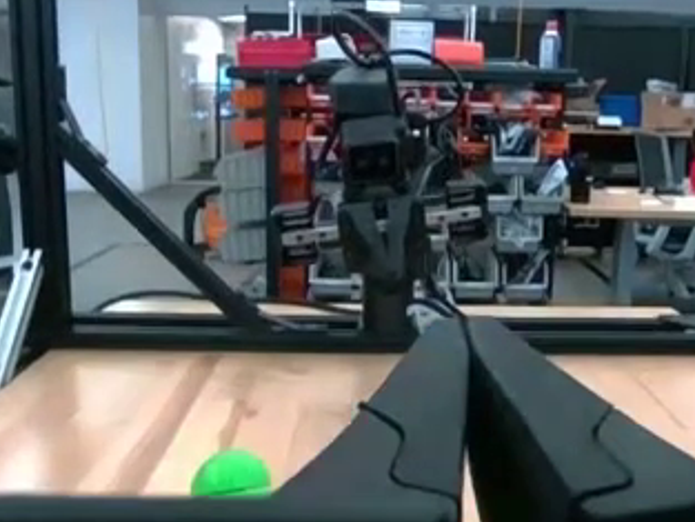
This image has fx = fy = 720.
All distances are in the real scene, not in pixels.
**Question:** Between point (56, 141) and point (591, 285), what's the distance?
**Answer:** 2949 millimeters

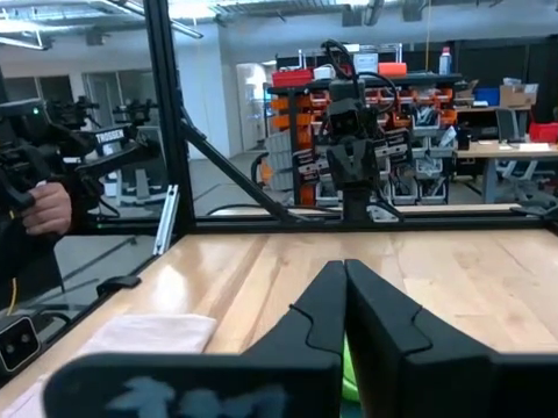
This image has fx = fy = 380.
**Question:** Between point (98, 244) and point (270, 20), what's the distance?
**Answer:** 3378 millimeters

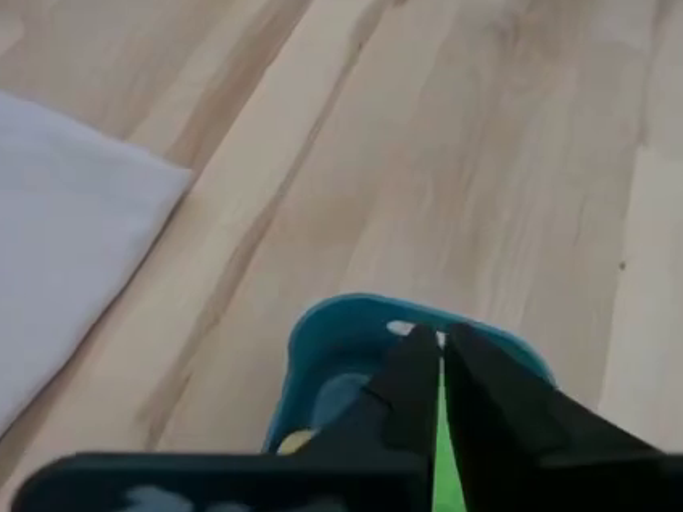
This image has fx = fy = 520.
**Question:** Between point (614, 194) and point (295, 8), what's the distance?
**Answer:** 237 millimeters

